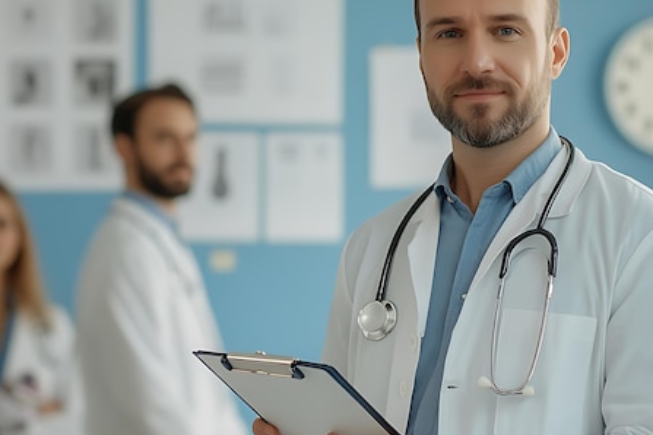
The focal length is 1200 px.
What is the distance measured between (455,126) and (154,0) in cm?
272

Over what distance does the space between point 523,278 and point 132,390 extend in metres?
1.85

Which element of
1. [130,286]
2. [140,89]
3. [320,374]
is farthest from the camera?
[140,89]

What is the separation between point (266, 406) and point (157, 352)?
171cm

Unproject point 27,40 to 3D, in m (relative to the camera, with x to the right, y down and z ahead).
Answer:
(-1.02, -0.60, 4.06)

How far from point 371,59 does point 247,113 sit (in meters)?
0.47

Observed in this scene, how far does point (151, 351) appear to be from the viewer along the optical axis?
3195mm

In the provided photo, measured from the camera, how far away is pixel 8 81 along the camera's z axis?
4.07m

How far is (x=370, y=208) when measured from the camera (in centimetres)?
417

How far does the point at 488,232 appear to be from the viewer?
5.26 ft

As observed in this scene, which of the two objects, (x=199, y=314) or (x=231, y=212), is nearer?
(x=199, y=314)

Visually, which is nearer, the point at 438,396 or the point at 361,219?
the point at 438,396

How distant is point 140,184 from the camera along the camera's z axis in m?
3.56

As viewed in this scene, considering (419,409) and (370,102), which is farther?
(370,102)

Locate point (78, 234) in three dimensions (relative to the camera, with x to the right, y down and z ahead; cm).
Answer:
(-84, 6, 407)

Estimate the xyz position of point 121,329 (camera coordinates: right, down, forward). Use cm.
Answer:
(-54, 30, 318)

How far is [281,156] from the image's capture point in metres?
4.14

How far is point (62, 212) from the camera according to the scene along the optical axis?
160 inches

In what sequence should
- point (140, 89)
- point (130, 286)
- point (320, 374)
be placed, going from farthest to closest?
point (140, 89) → point (130, 286) → point (320, 374)

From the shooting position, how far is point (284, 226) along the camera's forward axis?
4139 millimetres

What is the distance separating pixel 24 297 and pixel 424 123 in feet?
4.83

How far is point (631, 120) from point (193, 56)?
1.57m

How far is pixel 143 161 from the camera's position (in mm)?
3579
